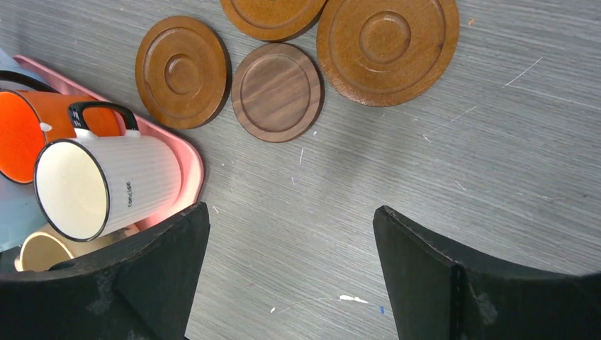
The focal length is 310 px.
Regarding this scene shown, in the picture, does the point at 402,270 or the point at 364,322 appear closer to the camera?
the point at 402,270

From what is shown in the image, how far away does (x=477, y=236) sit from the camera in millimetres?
255

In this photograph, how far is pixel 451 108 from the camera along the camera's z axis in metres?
0.245

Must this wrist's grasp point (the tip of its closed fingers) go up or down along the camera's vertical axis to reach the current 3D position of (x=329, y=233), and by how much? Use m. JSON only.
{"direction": "down", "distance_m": 0.039}

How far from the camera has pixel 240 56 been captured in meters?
0.293

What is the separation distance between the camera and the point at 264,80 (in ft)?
0.930

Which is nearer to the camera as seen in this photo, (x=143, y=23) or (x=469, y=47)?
(x=469, y=47)

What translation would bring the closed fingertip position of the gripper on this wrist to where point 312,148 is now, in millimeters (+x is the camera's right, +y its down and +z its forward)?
(18, -42, 137)

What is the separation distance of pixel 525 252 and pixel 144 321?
10.99 inches

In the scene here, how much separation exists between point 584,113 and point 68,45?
506 millimetres

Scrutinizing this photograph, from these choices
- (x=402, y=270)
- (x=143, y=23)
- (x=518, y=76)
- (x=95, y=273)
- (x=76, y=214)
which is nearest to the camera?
(x=95, y=273)

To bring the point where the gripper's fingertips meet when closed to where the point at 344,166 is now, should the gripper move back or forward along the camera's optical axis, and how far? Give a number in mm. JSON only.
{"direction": "forward", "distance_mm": 131}

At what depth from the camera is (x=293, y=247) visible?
310 millimetres

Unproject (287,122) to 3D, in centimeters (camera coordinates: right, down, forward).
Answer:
(-0.9, -4.7, 28.4)

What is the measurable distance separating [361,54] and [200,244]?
0.650 feet

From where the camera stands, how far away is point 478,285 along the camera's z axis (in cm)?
6.4

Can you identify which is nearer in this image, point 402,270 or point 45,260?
point 402,270

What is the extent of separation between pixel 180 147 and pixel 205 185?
4.8 cm

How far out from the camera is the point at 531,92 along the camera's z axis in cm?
22.7

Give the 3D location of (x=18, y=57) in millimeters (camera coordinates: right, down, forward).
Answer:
(-337, -142, 368)

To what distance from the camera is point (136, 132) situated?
1.002ft

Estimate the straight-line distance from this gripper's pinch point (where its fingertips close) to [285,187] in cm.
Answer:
15.2

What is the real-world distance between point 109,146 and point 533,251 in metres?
0.362

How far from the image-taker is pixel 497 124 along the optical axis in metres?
0.237

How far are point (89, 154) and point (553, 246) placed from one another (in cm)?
37.4

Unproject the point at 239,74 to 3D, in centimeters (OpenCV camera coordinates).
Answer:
(-5.4, -9.4, 28.9)

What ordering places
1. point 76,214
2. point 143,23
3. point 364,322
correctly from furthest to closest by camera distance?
point 143,23
point 364,322
point 76,214
